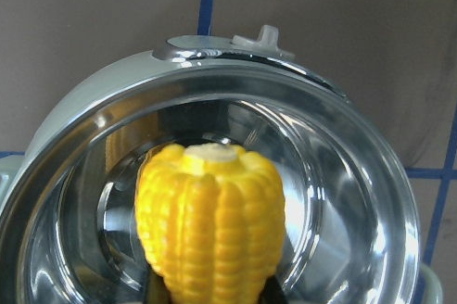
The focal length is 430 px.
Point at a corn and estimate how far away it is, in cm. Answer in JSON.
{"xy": [209, 203], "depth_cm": 12.4}
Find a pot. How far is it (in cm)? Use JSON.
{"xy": [88, 142], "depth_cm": 21.2}
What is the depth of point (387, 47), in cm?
36.1
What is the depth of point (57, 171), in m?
0.213
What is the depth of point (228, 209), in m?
0.124
